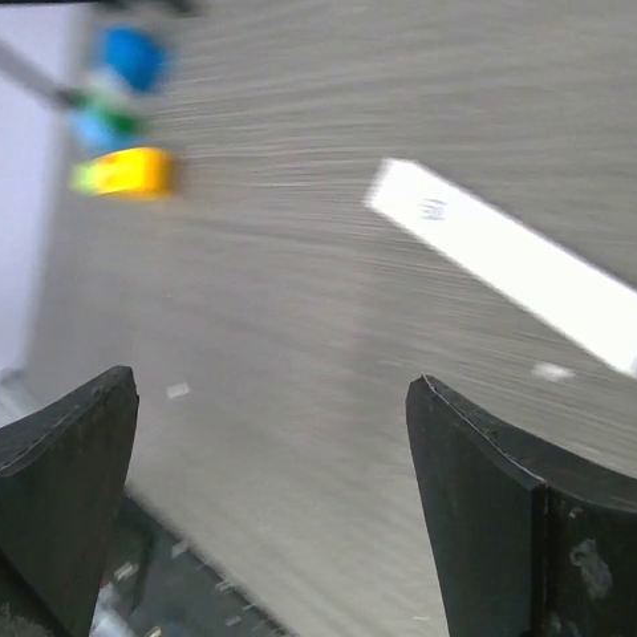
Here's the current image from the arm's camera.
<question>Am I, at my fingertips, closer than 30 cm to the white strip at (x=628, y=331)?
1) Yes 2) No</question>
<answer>1)</answer>
